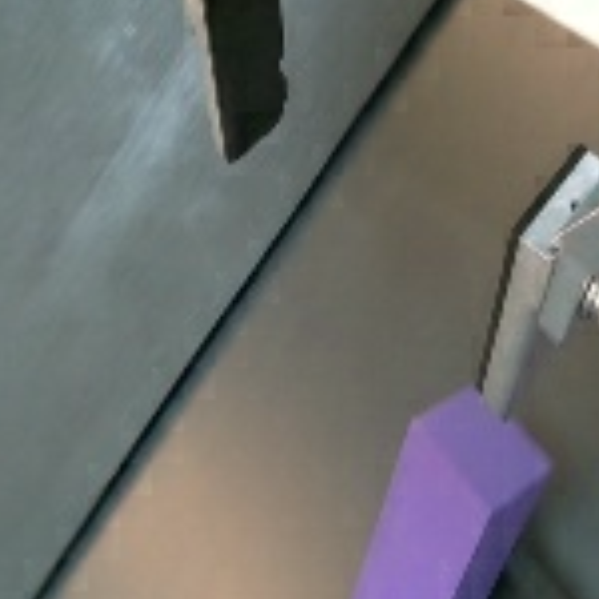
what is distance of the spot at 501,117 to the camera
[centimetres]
approximately 29.2 centimetres

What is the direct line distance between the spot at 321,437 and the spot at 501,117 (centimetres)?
approximately 14.0 centimetres

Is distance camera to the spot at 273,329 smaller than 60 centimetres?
yes

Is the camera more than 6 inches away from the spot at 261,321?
yes

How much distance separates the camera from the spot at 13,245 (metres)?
approximately 0.324 metres

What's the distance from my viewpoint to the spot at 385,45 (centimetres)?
approximately 32.2 centimetres

